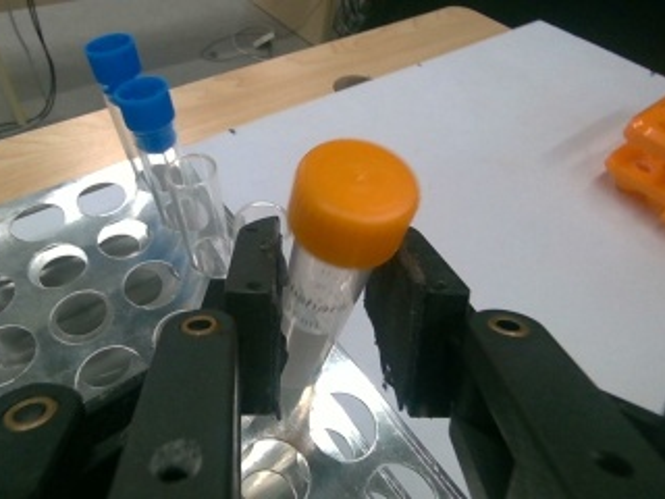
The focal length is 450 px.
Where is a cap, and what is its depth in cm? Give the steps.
Pixel: (111, 48)
Edge pixels: (93, 69), (136, 48)
Span in the image = sqrt((136 - 93)^2 + (69 - 48)^2) = 48 px
Physical span ≈ 1.5 cm
Distance from the camera = focal length * physical span / span in the image = 450 * 1.5 / 48 = 14.1 cm
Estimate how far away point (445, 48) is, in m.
0.475
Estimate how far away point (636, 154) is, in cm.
30.3
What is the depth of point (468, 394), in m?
0.073
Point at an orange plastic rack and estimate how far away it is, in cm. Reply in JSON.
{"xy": [661, 167], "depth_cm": 29.4}
